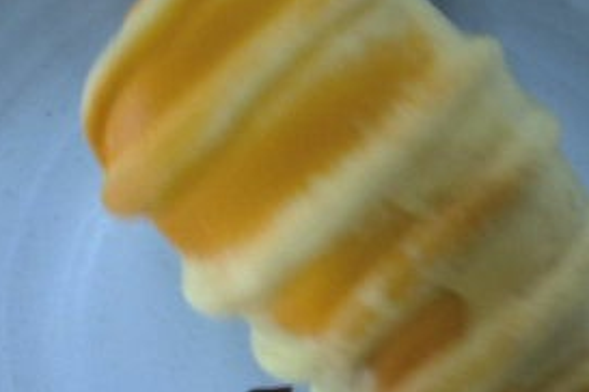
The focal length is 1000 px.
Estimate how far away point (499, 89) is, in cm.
15.8
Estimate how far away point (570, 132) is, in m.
0.19
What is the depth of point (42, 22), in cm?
17.9
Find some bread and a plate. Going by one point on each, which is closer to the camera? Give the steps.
Bread: pixel (361, 190), depth ≈ 15.0 cm
Plate: pixel (22, 388), depth ≈ 20.6 cm
Compare the depths: 15.0 < 20.6
Answer: bread
